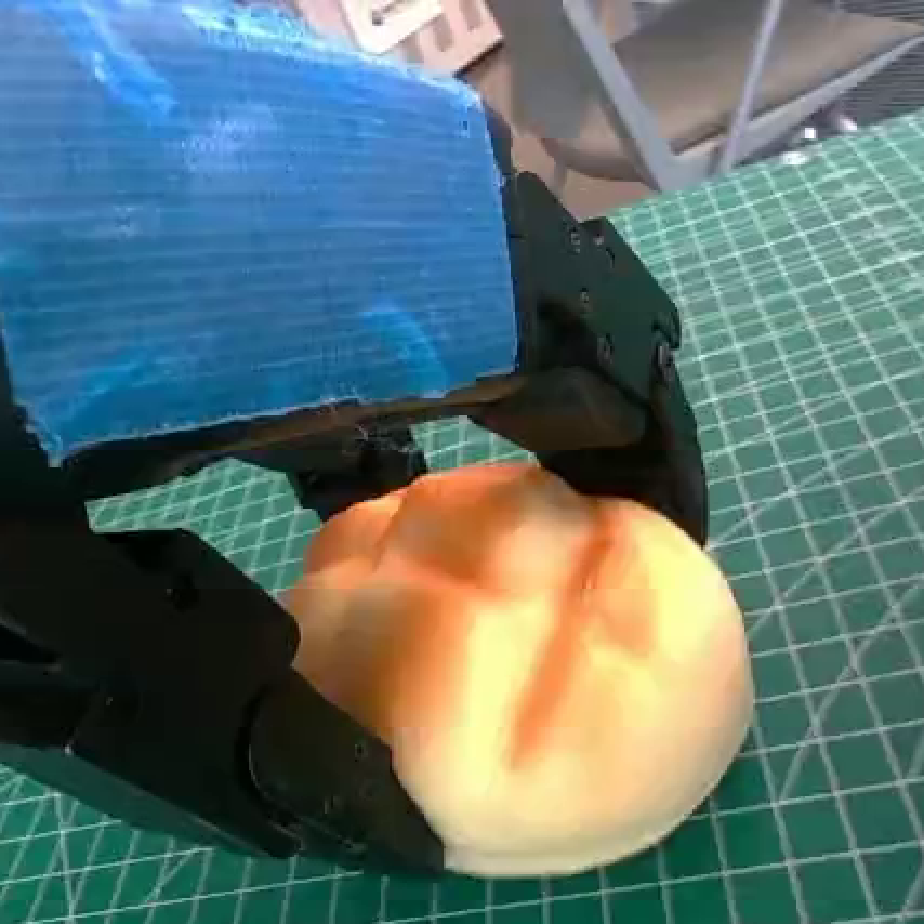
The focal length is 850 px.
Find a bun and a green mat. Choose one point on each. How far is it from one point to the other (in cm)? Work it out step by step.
Bun: at (522, 661), depth ~ 11.7 cm
Green mat: at (901, 866), depth ~ 12.3 cm
Difference across the image ~ 6.3 cm
Depth difference = 12.3 - 11.7 = 0.6 cm
Total distance = sqrt(difference across the image**2 + depth difference**2) = sqrt(6.3**2 + 0.6**2) = 6.3 cm
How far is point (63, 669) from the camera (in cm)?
7.2
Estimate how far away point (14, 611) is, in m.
0.068
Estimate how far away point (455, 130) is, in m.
0.074
